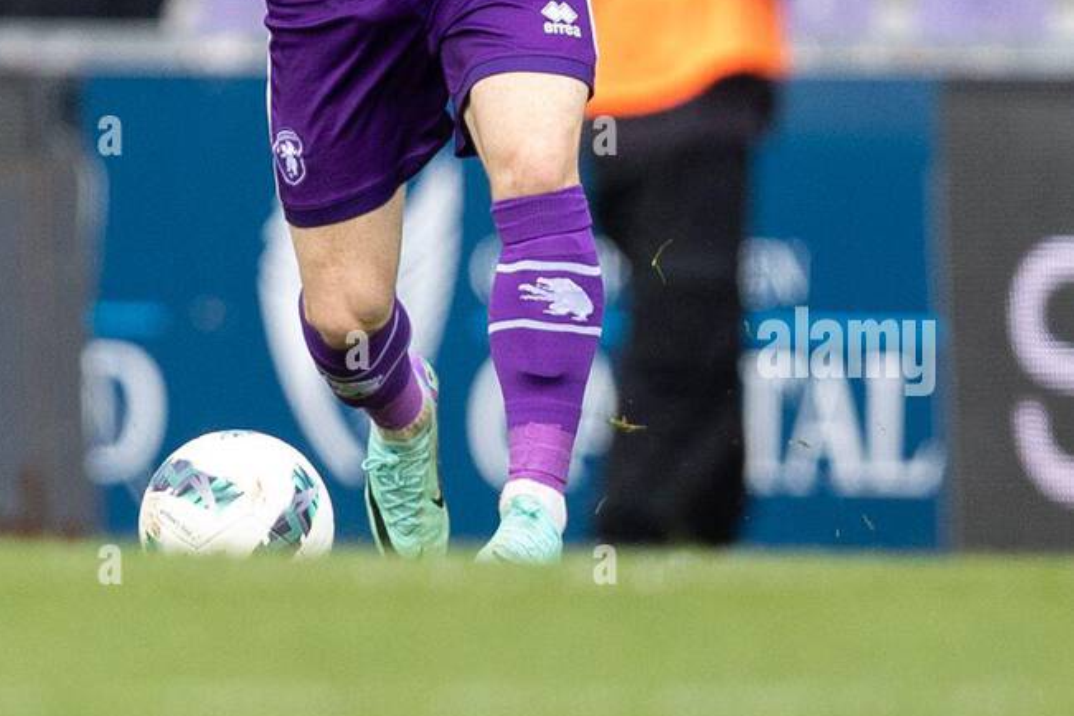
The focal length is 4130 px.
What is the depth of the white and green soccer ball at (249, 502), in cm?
691.0
